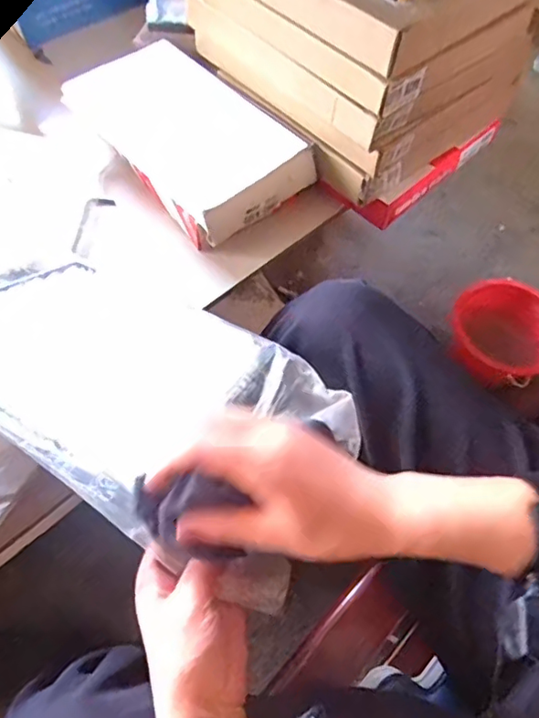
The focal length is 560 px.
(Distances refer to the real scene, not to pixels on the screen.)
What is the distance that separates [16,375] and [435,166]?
19.13 inches

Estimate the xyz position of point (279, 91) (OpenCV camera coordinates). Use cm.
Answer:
(1.0, -27.7, 57.9)

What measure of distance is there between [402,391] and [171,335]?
20.1 cm

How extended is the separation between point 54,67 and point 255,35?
14.07 inches

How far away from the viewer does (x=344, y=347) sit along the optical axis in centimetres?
47.2

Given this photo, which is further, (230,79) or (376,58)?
(230,79)

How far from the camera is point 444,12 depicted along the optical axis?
0.460m

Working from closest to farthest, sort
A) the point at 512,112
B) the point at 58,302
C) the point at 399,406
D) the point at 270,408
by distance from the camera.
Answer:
1. the point at 270,408
2. the point at 399,406
3. the point at 58,302
4. the point at 512,112

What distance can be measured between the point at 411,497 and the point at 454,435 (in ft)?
0.444

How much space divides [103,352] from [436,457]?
29.2 cm

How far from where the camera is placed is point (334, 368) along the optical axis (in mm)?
473

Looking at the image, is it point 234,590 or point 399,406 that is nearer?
point 234,590

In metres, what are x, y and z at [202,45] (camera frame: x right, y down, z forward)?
(-0.076, -0.356, 0.633)

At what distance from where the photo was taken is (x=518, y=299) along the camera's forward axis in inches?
39.64

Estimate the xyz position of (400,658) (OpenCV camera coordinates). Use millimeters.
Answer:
(122, 278, 518)

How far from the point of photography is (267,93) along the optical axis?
59.8 cm

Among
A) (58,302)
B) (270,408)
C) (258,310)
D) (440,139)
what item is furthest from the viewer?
(258,310)

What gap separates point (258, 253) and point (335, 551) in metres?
0.362

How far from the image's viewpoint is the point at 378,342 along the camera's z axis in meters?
0.472

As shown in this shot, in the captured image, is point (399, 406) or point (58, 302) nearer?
point (399, 406)

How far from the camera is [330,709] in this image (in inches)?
17.49

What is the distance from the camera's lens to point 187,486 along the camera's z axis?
0.323m

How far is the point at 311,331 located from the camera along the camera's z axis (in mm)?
484
